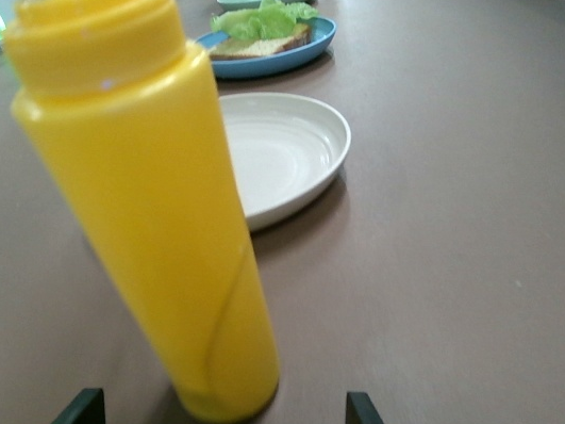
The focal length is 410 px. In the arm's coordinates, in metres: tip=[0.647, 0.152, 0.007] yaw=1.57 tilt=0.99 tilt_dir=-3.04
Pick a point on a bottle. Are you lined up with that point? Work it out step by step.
Bottle: at (117, 107)
Where the gripper would land if it went straight down: (228, 400)
Error right in the picture: about 0.004 m
Error up in the picture: about -0.004 m
Picture right, in the arm's axes = (cos(yaw), sin(yaw)) = (cos(1.57), sin(1.57)) = (0.001, 1.000)
Picture up, in the arm's axes = (-sin(yaw), cos(yaw)) = (-1.000, 0.001)
Move = error right * picture right + error up * picture up = 0.004 * (0.001, 1.000) + (-0.004) * (-1.000, 0.001) = (0.004, 0.004) m
New position = tip + move = (0.647, 0.152) + (0.004, 0.004) = (0.651, 0.156) m
Distance to move = sqrt(0.004^2 + 0.004^2) = 0.006 m
Lined up (within 0.02 m)? 0.006 < 0.02, so yes
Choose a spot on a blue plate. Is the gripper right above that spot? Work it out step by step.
Blue plate: at (251, 67)
Where the gripper would land if it went straight down: (228, 400)
Error right in the picture: about 0.015 m
Error up in the picture: about 0.405 m
Picture right, in the arm's axes = (cos(yaw), sin(yaw)) = (cos(1.57), sin(1.57)) = (0.001, 1.000)
Picture up, in the arm's axes = (-sin(yaw), cos(yaw)) = (-1.000, 0.001)
Move = error right * picture right + error up * picture up = 0.015 * (0.001, 1.000) + 0.405 * (-1.000, 0.001) = (-0.405, 0.015) m
New position = tip + move = (0.647, 0.152) + (-0.405, 0.015) = (0.242, 0.167) m
Distance to move = sqrt((-0.405)^2 + 0.015^2) = 0.405 m
Lined up (within 0.02 m)? 0.405 >= 0.02, so no
